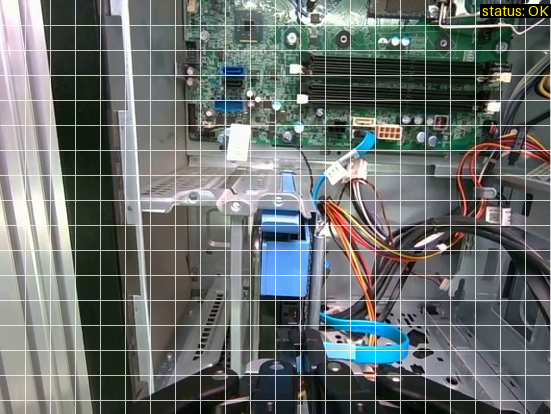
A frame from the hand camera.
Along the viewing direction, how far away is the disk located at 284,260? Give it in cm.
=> 15.1 cm
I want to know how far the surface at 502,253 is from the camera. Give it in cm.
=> 24.9 cm
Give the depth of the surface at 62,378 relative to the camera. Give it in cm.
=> 14.8 cm
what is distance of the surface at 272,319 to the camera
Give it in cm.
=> 16.3 cm
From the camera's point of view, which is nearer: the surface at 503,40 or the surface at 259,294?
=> the surface at 259,294
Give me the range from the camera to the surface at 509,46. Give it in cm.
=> 25.6 cm
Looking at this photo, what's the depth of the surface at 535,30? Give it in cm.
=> 25.7 cm
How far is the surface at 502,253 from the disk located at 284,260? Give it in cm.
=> 19.2 cm
